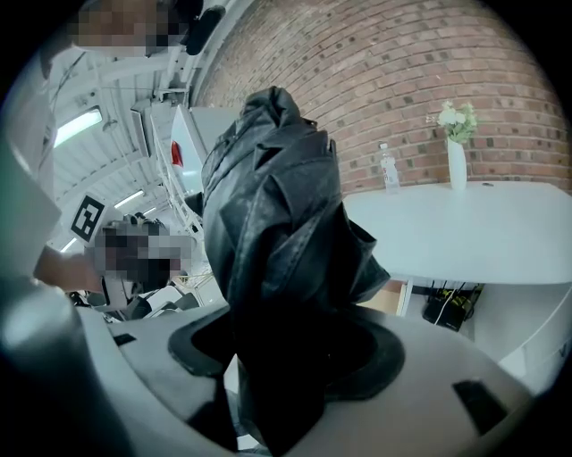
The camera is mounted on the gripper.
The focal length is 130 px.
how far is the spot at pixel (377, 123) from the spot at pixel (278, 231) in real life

Around 78.9 centimetres.

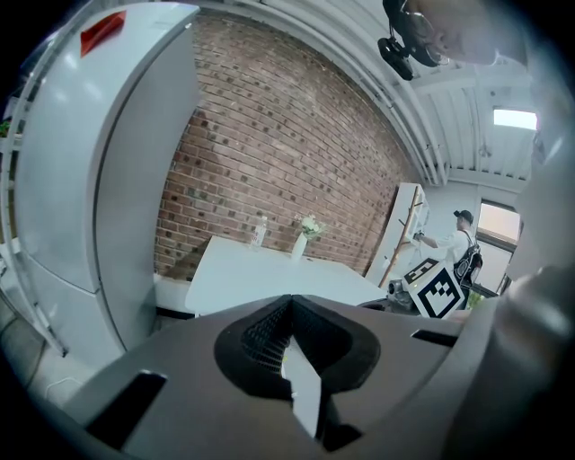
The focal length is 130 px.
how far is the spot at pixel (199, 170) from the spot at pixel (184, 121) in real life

Around 27.8 centimetres.

